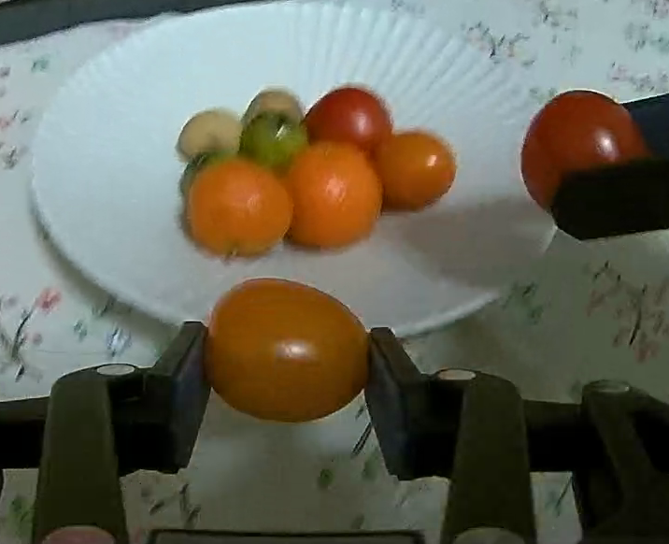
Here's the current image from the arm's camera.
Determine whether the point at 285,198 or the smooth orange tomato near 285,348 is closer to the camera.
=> the smooth orange tomato near 285,348
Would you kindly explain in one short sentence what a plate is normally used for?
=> It is normally used for holding or serving food.
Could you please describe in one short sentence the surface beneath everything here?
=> It is a pale covering with a floral pattern.
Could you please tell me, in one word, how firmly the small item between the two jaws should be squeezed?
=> Gently
